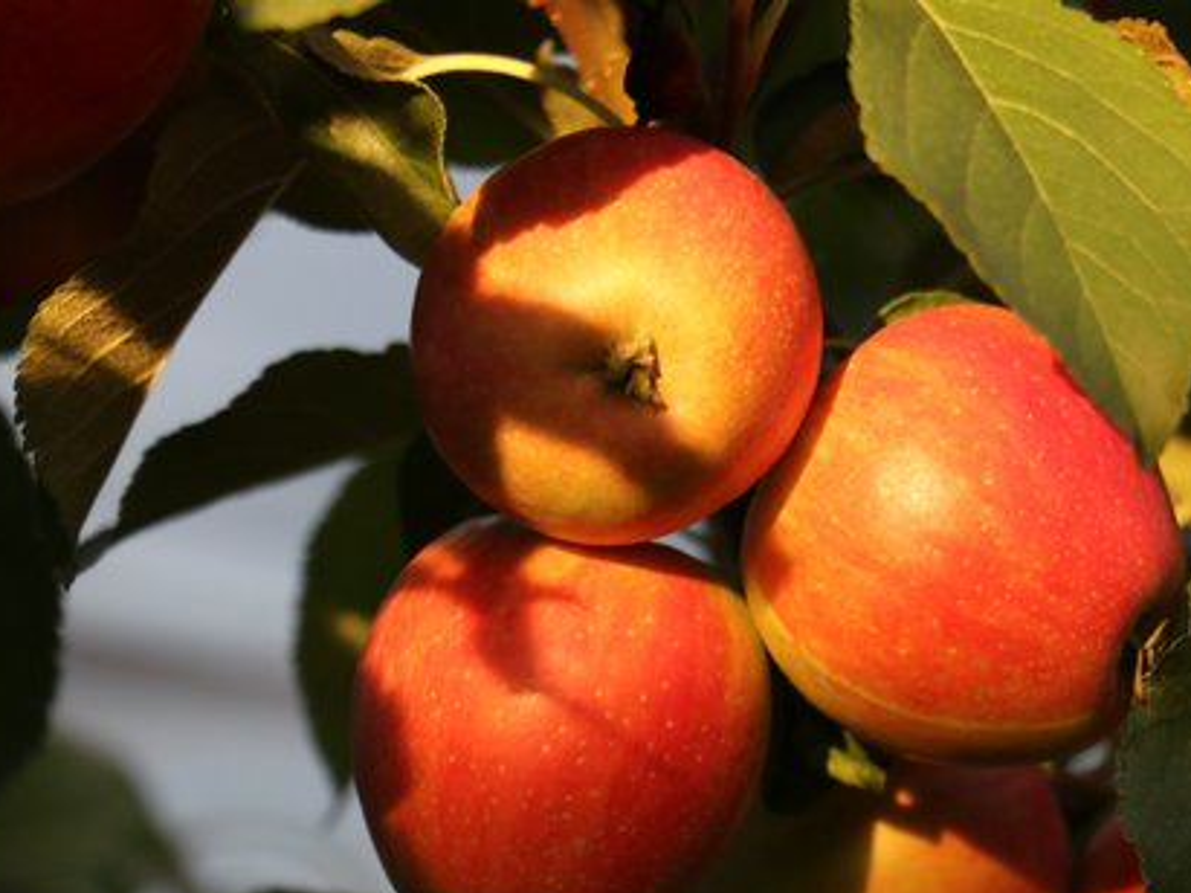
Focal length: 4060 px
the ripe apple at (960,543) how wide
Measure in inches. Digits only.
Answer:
2.7
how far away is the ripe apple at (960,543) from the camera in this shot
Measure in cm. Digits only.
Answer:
62.3
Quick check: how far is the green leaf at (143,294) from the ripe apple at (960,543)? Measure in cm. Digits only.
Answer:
14.0
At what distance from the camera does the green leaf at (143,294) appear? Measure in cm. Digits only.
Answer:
65.5
